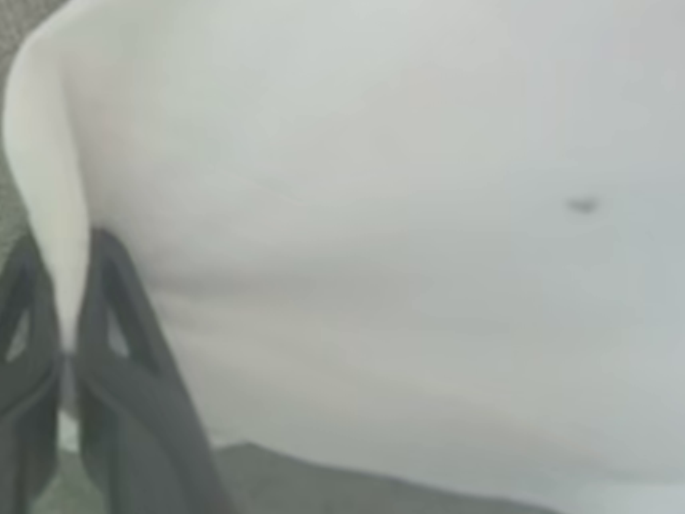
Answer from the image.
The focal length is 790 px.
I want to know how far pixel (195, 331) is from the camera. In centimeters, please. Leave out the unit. 10.0
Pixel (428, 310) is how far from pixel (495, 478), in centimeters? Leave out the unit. 2.2
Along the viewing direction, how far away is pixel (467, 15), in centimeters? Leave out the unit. 10.6
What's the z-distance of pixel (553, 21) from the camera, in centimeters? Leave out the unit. 10.9
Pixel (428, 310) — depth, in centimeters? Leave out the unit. 10.6
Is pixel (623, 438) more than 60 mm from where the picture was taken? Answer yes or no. Yes
